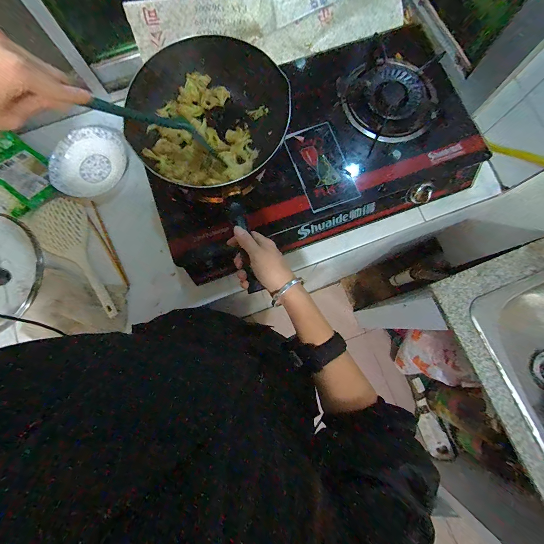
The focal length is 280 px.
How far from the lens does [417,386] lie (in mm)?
1158

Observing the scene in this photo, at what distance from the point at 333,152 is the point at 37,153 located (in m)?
0.699

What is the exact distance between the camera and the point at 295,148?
22.93 inches

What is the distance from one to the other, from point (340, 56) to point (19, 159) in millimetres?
761

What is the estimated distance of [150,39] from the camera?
625 millimetres

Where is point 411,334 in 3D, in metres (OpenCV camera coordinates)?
(0.563, 0.251, 1.112)

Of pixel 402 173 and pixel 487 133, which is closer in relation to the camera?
pixel 402 173

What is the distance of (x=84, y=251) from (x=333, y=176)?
59.5 centimetres

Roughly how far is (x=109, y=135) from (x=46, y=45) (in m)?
0.188

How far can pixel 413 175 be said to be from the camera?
1.907 feet

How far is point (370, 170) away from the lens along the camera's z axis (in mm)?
581

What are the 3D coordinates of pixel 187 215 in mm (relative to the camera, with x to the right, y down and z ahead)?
(-170, -114, 553)

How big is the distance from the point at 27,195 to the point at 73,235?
122 millimetres

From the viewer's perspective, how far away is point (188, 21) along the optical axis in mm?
625

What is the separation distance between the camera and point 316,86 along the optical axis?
60.5 cm

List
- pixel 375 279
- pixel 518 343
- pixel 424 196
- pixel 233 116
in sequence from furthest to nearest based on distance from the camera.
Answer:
pixel 375 279, pixel 518 343, pixel 424 196, pixel 233 116

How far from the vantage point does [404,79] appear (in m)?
0.591

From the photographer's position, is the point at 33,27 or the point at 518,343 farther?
the point at 518,343

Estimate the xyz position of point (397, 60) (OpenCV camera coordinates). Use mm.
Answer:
(271, -455, 595)

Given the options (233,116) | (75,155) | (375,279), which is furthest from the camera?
(375,279)

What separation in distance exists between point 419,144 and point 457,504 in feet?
3.212

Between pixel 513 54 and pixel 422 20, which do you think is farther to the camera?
pixel 422 20

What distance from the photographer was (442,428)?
1.089 meters
